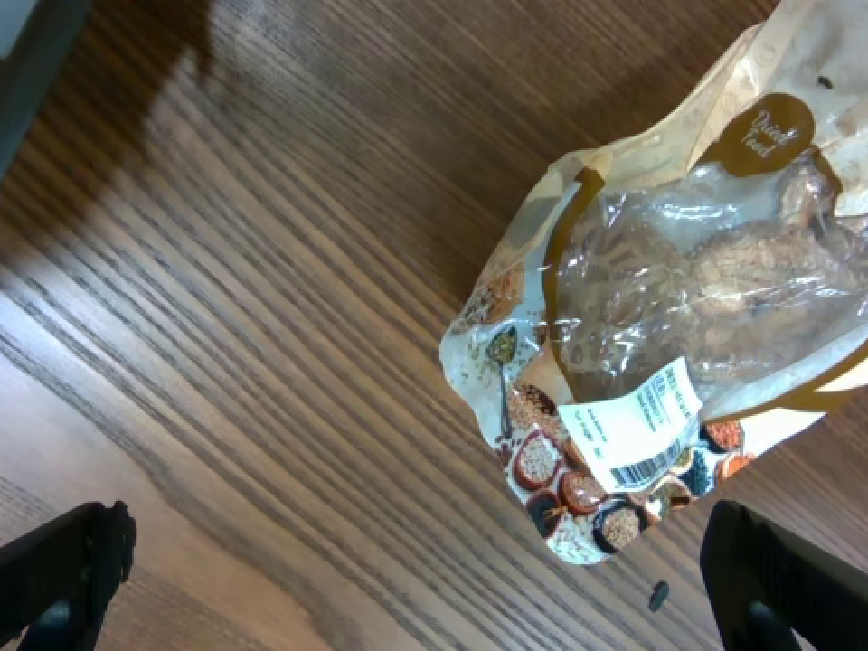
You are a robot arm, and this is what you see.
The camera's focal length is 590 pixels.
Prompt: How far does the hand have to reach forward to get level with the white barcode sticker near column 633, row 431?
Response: Around 7.2 cm.

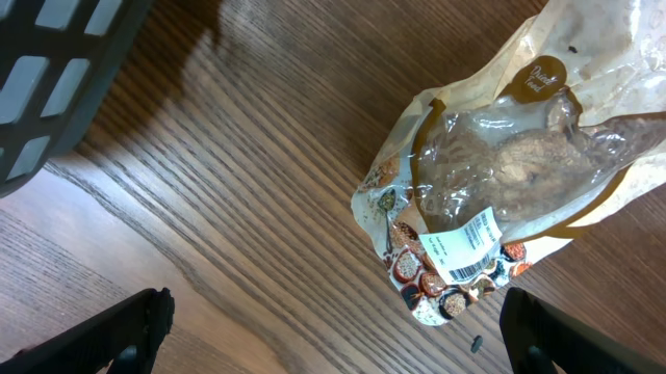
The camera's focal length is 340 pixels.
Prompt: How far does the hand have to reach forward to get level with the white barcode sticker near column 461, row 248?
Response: Around 7.2 cm.

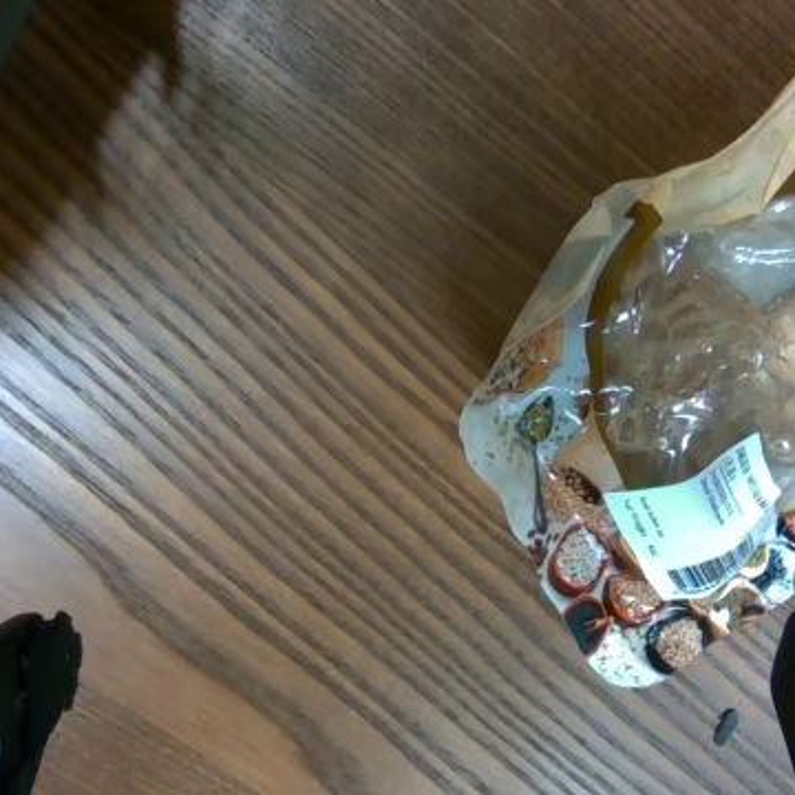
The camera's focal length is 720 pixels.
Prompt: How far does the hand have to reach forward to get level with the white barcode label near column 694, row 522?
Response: Around 7.2 cm.

